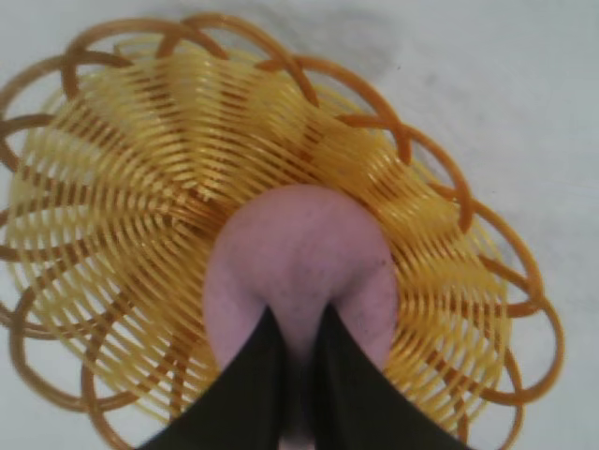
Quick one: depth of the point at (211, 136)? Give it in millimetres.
155 mm.
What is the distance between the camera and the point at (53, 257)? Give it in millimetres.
146 mm.
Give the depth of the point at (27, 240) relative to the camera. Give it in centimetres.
14.0 cm.
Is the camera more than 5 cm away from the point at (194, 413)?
Yes.
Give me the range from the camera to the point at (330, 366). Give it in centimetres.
9.0 cm.
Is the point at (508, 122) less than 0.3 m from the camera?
Yes.
